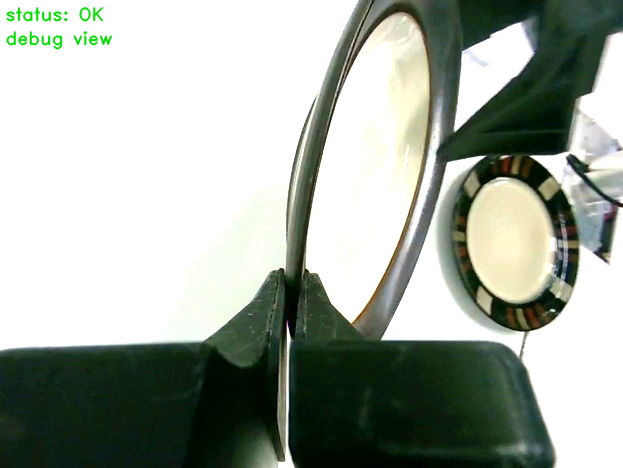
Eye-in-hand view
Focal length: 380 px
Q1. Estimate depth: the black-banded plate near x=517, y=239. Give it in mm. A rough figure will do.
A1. 487 mm

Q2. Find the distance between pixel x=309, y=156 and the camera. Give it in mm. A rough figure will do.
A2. 141 mm

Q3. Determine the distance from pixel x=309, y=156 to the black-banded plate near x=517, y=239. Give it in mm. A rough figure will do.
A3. 436 mm

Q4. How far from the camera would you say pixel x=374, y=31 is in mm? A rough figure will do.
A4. 156 mm

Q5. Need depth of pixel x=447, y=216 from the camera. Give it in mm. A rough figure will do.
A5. 452 mm

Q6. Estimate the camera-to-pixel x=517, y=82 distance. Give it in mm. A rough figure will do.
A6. 211 mm

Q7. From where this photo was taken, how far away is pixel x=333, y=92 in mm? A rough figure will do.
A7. 140 mm

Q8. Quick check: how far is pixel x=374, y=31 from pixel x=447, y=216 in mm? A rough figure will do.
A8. 331 mm

